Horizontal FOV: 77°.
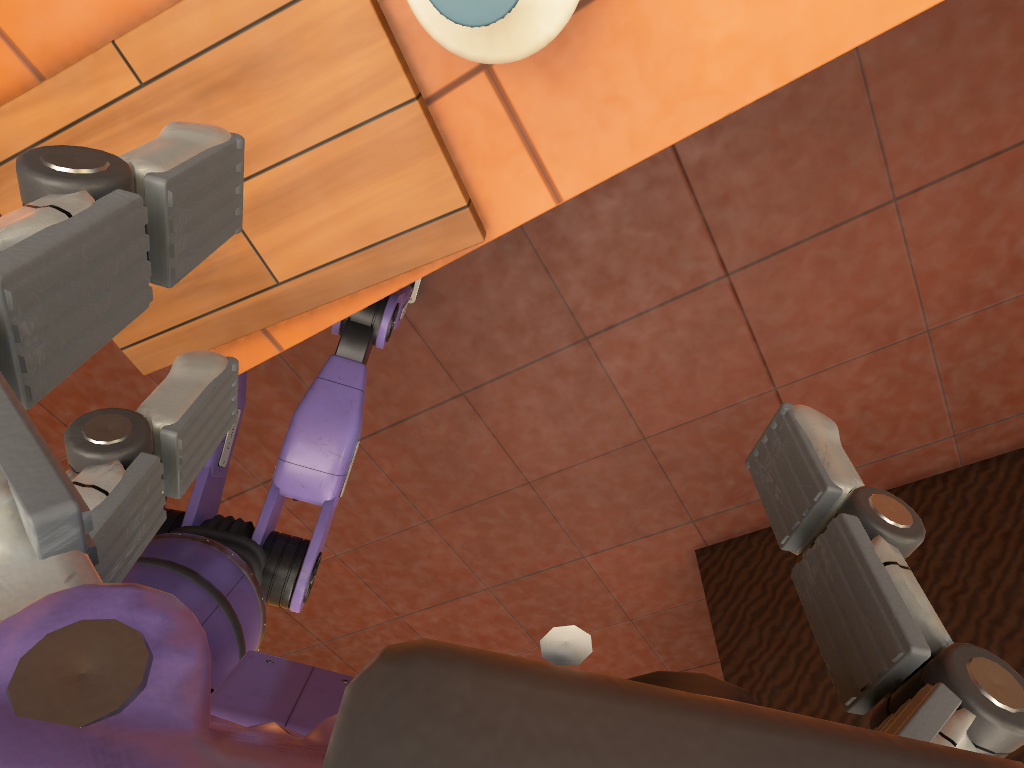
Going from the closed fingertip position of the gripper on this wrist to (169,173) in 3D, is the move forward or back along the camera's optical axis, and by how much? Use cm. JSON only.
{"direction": "back", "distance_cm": 5.0}

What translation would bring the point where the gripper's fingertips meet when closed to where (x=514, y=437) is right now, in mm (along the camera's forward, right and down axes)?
(1629, 7, 152)

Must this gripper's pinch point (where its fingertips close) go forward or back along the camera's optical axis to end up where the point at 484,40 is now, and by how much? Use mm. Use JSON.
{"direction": "forward", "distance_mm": 133}

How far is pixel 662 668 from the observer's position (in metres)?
2.369

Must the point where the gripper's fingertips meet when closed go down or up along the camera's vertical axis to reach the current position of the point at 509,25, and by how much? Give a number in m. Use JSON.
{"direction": "up", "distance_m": 0.151}

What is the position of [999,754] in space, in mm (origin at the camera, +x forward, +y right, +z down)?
(97, 73, 56)

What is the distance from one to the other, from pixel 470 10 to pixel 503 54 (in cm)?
7.5

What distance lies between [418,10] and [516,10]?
48mm

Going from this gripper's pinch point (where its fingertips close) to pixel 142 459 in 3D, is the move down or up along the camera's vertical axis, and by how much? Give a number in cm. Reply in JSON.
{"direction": "down", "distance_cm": 1.9}

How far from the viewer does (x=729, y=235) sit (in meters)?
1.422

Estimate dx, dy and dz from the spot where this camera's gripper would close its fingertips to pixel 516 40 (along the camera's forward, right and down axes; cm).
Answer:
(13.5, 0.2, -15.0)

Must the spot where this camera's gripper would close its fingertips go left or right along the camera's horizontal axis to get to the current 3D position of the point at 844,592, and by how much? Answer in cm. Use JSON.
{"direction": "right", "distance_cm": 6.1}

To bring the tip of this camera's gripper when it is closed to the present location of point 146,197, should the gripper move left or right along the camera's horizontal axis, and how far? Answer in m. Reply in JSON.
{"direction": "left", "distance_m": 0.059}

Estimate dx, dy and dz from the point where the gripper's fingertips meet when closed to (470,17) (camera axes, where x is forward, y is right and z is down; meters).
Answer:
(0.073, -0.015, -0.125)

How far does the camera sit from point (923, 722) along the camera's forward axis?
0.297ft

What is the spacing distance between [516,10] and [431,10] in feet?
0.130

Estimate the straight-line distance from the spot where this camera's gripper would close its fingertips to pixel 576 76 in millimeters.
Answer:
351

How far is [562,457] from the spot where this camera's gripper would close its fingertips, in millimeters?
1681

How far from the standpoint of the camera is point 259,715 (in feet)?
1.487

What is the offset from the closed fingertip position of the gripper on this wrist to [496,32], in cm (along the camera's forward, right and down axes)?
(12.8, -0.7, -15.0)
